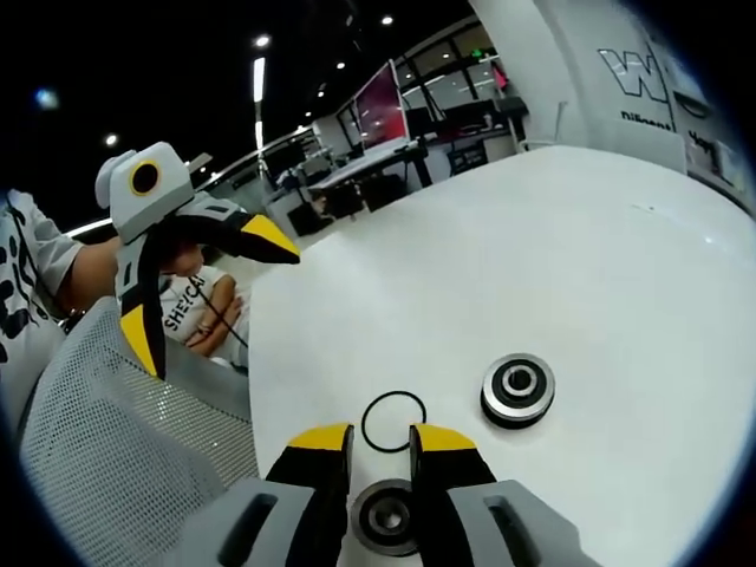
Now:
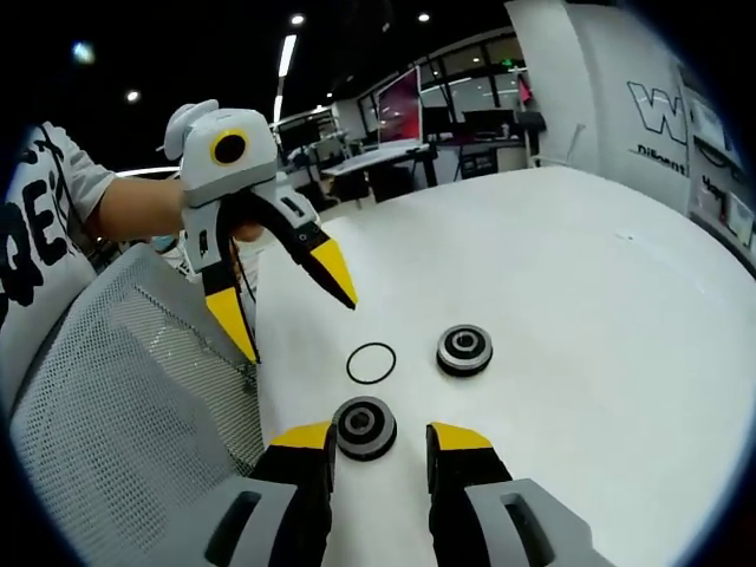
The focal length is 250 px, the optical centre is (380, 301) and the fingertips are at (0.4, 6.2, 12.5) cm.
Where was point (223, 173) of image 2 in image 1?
[146, 202]
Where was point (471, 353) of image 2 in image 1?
[530, 399]
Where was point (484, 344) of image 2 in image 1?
[545, 380]
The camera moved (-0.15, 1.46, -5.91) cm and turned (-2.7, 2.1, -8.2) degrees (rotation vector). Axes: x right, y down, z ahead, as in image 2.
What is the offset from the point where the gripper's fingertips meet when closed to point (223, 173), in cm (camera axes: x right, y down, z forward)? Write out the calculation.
Match in image 1: (146, 202)
Lens distortion: too large to triangulate
Depth ≈ 13.1 cm
Right of the camera ≈ -10.8 cm
Down from the camera ≈ -8.9 cm
From the fingertips = (right, down, depth) - fingertips = (-10.8, -8.9, 13.1) - (0.4, 6.2, 12.5) = (-11.2, -15.1, 0.6) cm
If I closed now, would that point be between the fingertips? no
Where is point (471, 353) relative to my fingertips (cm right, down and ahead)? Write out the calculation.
Match in image 1: (530, 399)
Lens distortion: too large to triangulate
Depth ≈ 16.8 cm
Right of the camera ≈ 6.5 cm
Down from the camera ≈ 3.7 cm
From the fingertips = (right, down, depth) - fingertips = (6.5, 3.7, 16.8) - (0.4, 6.2, 12.5) = (6.1, -2.5, 4.3) cm
If I closed now, would that point be between the fingertips? no
